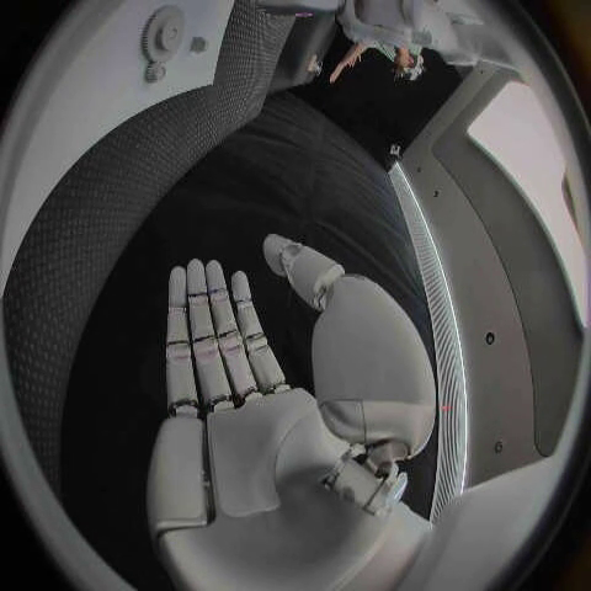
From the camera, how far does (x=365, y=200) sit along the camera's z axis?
145.2 centimetres

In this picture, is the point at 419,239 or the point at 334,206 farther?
the point at 419,239

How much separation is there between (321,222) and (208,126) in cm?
84.7

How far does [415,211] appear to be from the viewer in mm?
1904

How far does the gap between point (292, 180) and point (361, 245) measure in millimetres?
619

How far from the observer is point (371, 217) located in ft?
4.510

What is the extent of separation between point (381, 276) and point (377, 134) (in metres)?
2.523

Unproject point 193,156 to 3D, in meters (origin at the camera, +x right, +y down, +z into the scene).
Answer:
(-0.213, -0.242, 0.281)

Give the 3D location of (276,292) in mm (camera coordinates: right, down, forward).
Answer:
(-62, -7, 706)

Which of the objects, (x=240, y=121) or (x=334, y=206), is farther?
(x=334, y=206)

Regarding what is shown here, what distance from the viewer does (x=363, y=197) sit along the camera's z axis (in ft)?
4.780

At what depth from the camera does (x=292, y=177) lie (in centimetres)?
105.9

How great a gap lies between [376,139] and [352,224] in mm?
2273

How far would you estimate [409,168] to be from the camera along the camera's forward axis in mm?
2142

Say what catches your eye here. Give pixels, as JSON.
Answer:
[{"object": "gear", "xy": [163, 28]}]

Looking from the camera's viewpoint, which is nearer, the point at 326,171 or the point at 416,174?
the point at 326,171

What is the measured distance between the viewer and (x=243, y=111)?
1.258 ft

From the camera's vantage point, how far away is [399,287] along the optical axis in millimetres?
1207
